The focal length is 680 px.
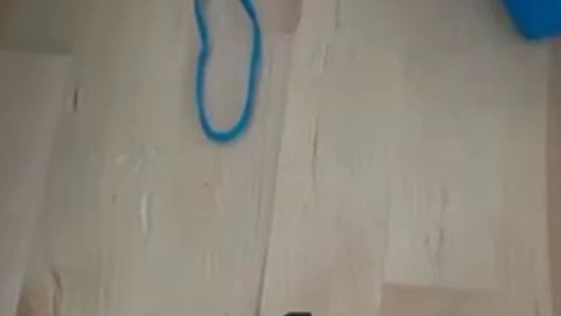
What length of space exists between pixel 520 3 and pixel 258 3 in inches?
4.42

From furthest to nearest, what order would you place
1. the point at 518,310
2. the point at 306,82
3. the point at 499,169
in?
the point at 306,82, the point at 499,169, the point at 518,310

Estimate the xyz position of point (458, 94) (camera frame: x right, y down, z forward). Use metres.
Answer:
(0.076, -0.027, 0.284)

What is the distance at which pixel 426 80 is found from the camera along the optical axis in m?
0.288

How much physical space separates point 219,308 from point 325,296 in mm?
41

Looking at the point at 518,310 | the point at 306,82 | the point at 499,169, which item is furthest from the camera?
the point at 306,82

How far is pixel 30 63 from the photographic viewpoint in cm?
30.5

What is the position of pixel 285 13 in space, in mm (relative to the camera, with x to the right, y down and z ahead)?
(4, -62, 304)

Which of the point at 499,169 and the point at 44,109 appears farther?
the point at 44,109

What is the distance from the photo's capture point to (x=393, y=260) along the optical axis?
0.861 feet

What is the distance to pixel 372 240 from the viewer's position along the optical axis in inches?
10.48

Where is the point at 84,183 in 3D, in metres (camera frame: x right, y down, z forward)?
(-0.077, 0.011, 0.285)

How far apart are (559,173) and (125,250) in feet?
0.586

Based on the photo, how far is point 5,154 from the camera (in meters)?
0.292

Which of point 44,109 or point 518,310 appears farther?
point 44,109

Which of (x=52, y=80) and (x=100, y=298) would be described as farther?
(x=52, y=80)

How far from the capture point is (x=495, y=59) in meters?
0.288

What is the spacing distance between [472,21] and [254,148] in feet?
0.364

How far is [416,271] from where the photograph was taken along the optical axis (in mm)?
260

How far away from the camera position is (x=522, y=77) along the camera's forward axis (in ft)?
0.933

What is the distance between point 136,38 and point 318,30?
0.254ft

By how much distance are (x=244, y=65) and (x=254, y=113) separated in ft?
0.074

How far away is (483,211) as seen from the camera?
0.873ft
